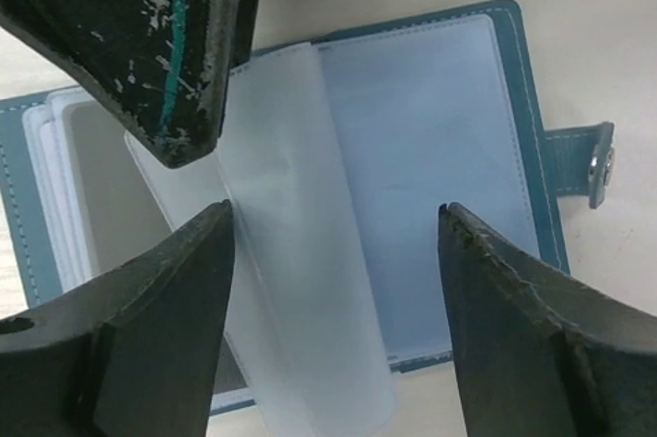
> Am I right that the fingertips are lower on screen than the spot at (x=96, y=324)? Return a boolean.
False
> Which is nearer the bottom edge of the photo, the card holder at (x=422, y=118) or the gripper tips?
The gripper tips
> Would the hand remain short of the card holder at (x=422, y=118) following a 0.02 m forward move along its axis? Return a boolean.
True
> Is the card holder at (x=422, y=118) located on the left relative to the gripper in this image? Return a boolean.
False
